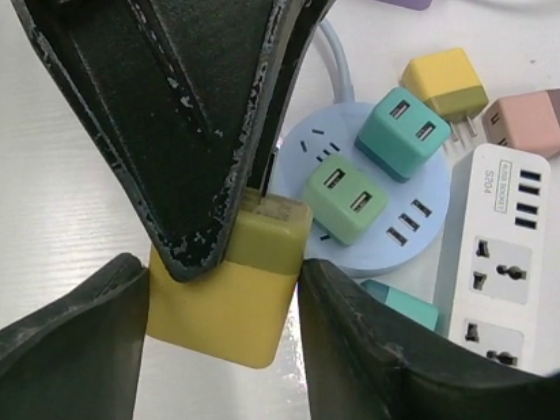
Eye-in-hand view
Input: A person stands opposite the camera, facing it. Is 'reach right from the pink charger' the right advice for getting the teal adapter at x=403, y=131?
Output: Yes.
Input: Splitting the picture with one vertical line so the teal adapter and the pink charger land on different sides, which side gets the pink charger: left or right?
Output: Right.
